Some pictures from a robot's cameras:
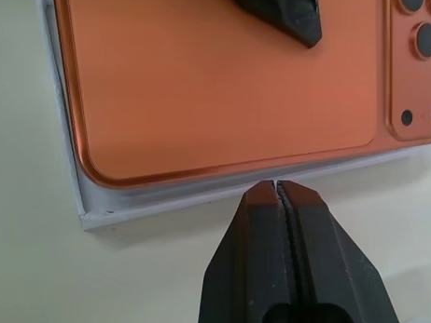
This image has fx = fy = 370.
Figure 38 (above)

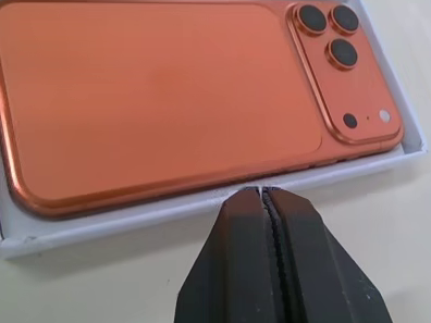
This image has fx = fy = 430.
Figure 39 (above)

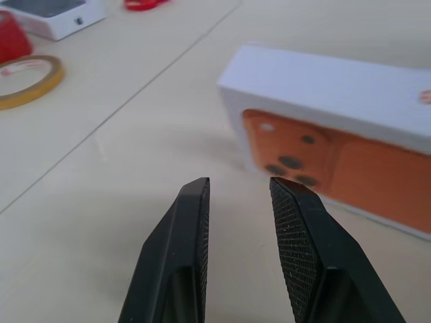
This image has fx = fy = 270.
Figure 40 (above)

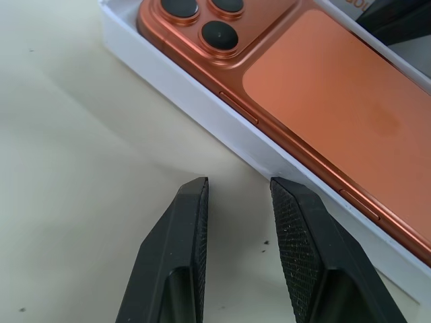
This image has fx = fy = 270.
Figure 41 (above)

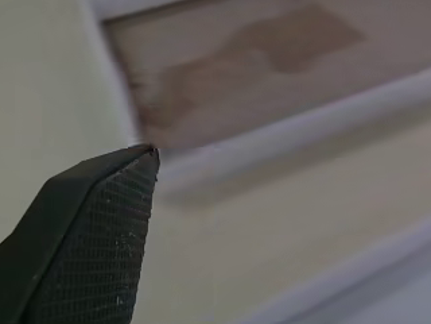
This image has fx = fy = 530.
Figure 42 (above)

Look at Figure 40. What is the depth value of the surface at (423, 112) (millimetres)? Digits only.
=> 91
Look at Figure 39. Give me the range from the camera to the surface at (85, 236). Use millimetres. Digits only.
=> 146
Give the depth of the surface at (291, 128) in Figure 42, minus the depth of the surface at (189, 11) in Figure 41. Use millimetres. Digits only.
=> 112
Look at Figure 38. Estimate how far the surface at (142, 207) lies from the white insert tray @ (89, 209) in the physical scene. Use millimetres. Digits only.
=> 20
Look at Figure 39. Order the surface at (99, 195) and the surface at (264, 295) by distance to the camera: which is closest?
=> surface at (264, 295)
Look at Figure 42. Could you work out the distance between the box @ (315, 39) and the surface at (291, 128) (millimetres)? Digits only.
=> 54
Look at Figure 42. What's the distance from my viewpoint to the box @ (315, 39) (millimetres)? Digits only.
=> 233
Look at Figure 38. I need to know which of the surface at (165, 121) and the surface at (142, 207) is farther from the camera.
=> surface at (142, 207)
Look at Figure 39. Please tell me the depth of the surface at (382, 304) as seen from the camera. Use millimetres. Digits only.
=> 65
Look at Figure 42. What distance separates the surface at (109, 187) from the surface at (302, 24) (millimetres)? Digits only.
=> 180
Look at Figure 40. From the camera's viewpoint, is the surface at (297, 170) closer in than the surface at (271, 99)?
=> No
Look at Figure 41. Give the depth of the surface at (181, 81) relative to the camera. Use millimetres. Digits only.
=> 93
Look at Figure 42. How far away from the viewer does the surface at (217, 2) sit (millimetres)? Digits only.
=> 246
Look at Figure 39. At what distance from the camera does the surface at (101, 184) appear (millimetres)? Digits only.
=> 146
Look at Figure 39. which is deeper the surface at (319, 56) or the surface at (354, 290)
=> surface at (319, 56)
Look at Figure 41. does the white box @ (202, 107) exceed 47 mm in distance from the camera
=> Yes
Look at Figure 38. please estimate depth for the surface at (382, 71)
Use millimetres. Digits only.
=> 144
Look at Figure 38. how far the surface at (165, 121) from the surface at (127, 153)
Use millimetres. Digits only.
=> 15
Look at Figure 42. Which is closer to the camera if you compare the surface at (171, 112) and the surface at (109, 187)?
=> surface at (109, 187)
